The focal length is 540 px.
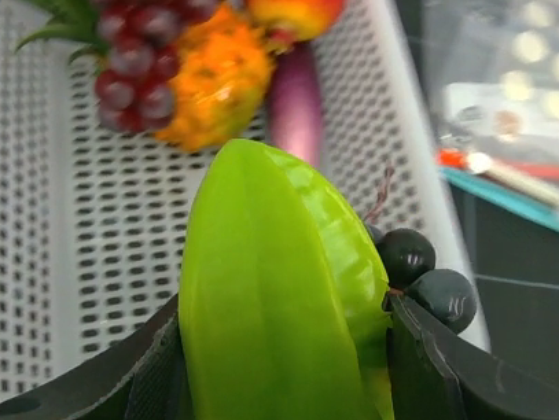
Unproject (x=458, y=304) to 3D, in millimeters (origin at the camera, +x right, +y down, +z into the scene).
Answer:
(46, 24, 136)

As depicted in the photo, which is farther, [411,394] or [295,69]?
[295,69]

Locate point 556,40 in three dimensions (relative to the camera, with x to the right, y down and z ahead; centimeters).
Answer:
(25.4, -15.5, 48.7)

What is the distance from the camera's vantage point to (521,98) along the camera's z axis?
460 millimetres

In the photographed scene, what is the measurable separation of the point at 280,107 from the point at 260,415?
29.1cm

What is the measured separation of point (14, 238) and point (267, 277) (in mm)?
252

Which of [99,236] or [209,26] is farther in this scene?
[99,236]

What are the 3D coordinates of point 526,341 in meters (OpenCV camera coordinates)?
(0.180, 0.096, 0.378)

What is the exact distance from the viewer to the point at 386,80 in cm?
33.7

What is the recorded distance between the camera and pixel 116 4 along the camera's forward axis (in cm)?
28.0

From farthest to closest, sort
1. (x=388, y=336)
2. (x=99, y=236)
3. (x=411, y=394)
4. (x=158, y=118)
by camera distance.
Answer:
(x=99, y=236)
(x=158, y=118)
(x=388, y=336)
(x=411, y=394)

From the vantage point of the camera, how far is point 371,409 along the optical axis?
0.404ft

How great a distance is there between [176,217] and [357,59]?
166 millimetres

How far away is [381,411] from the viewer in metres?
0.129

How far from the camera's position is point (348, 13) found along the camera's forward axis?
38.1cm

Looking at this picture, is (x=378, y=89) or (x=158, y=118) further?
(x=378, y=89)

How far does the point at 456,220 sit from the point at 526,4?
234mm

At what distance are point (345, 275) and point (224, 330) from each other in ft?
0.102

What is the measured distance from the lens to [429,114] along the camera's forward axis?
0.444 metres

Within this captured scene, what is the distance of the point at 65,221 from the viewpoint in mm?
369

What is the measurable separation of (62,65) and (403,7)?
0.296 m

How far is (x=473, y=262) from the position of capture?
0.399 meters

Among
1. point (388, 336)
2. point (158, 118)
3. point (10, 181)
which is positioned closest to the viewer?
point (388, 336)
